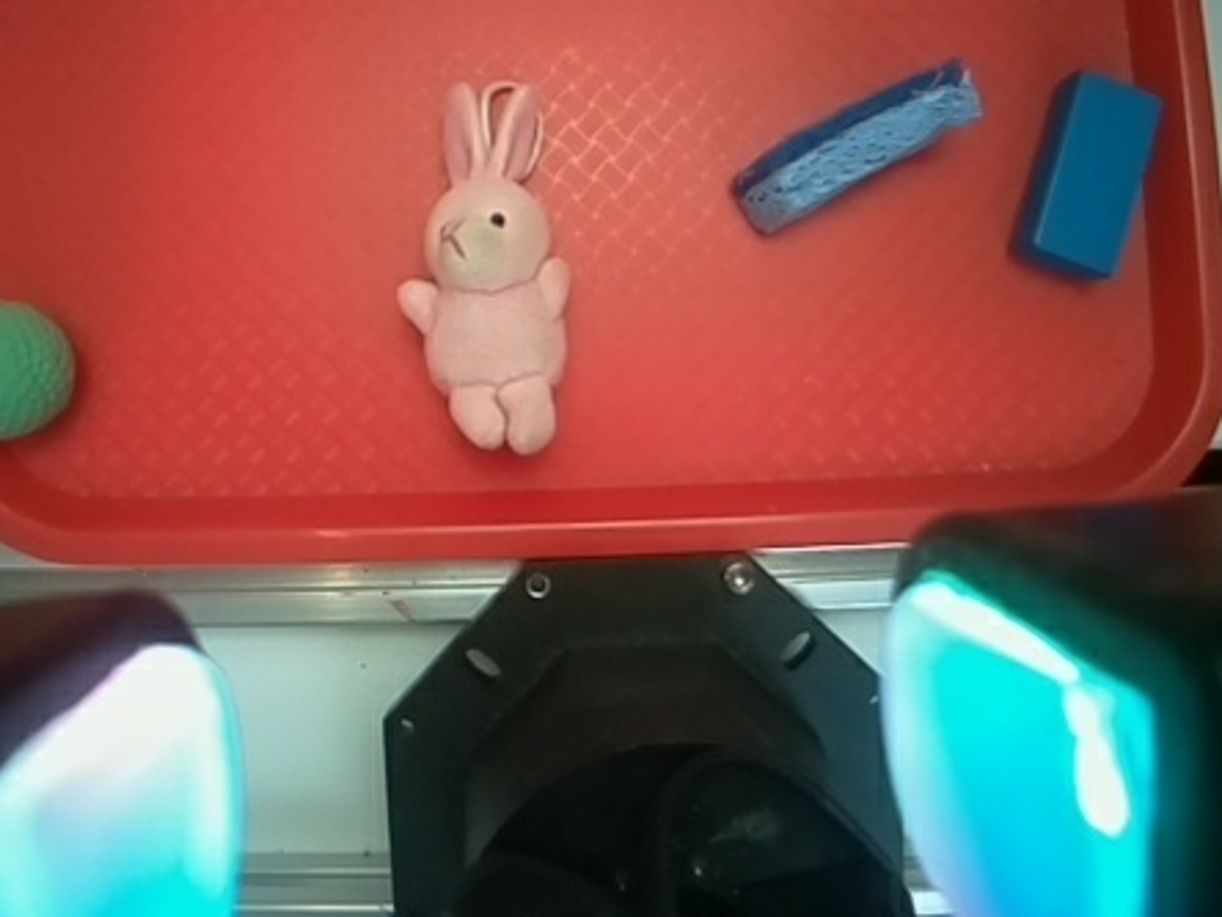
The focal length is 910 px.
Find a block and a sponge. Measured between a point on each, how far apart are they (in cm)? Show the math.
Block: pixel (1088, 172), depth ≈ 27.6 cm
Sponge: pixel (854, 150), depth ≈ 26.2 cm
Difference in the image plane ≈ 7.8 cm
Depth difference = 27.6 - 26.2 = 1.4 cm
Straight-line distance = sqrt(difference in the image plane^2 + depth difference^2) = sqrt(7.8^2 + 1.4^2) = 7.9 cm
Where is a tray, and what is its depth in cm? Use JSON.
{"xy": [9, 67], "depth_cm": 28.2}
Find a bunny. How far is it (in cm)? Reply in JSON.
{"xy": [491, 285], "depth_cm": 25.4}
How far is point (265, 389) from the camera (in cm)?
27.8
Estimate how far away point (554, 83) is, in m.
0.28
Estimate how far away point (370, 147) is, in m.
0.28
